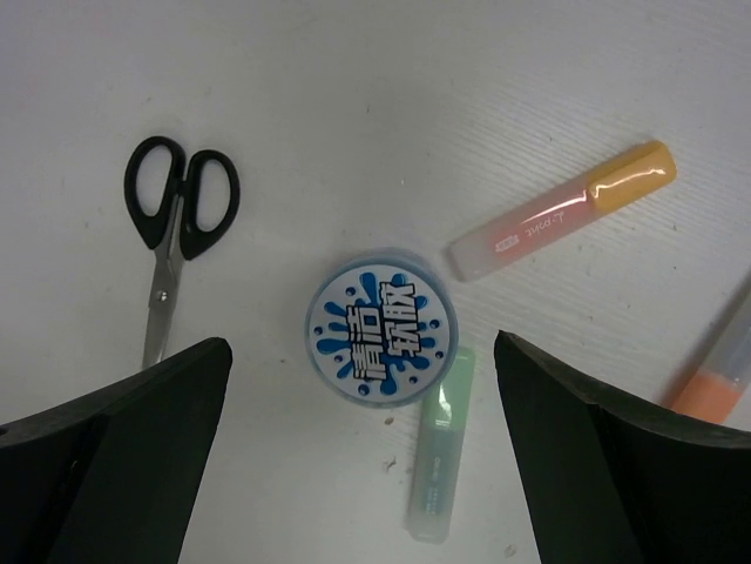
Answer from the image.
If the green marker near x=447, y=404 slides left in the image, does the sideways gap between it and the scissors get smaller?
Yes
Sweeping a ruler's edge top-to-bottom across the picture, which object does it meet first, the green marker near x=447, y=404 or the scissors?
The scissors
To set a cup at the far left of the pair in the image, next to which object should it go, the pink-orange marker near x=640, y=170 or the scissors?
The scissors
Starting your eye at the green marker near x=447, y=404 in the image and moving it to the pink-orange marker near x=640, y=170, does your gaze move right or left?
Right
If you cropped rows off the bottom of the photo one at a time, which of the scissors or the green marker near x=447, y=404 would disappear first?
The green marker
